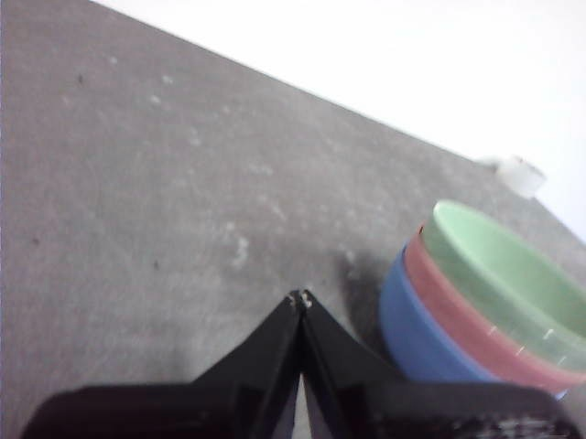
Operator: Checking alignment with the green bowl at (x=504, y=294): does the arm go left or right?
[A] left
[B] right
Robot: [B] right
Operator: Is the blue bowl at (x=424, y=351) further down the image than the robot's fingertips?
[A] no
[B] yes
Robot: [B] yes
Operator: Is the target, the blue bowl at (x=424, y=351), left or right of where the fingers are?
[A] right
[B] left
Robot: [A] right
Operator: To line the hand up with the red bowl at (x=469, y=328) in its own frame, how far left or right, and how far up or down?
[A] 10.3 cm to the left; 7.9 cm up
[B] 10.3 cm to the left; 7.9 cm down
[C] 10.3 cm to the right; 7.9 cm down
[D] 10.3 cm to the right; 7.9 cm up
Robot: [C] 10.3 cm to the right; 7.9 cm down
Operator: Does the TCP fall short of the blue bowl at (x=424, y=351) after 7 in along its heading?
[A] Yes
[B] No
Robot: [B] No
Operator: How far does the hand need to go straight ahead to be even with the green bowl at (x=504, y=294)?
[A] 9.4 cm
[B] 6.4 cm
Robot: [A] 9.4 cm
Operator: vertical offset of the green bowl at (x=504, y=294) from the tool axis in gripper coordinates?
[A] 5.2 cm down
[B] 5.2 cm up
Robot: [A] 5.2 cm down
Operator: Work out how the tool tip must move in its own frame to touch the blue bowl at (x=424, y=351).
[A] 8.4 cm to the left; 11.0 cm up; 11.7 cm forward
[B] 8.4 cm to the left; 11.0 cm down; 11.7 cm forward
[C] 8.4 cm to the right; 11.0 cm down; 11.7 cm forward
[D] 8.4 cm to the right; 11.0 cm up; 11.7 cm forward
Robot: [C] 8.4 cm to the right; 11.0 cm down; 11.7 cm forward
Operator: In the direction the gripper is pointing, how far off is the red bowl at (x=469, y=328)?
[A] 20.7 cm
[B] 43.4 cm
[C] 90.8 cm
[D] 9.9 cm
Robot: [D] 9.9 cm
